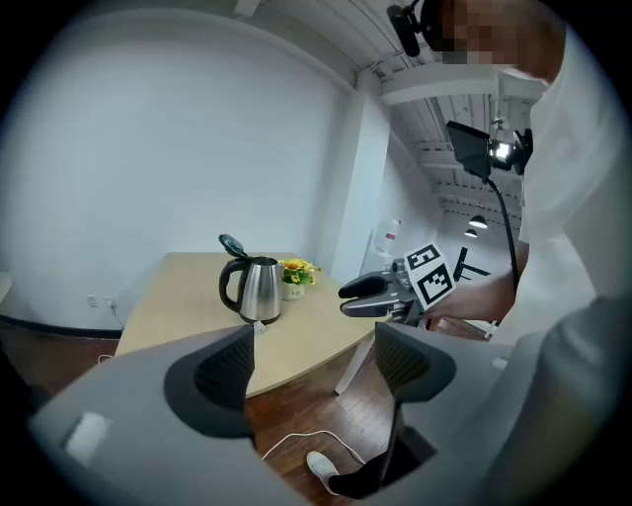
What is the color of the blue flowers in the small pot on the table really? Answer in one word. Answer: Yellow
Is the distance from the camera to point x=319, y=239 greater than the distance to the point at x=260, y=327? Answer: yes
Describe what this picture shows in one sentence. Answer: A wrist or hand-held gripper camera looks at a light wooden table holding a metal kettle and a small pot of flowers, with a person beside it holding a gripper device with black-and-white square markers.
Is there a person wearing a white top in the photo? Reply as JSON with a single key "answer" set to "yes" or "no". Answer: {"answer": "yes"}
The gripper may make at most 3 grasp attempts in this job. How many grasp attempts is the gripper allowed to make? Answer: The gripper is allowed at most 3 grasp attempts.
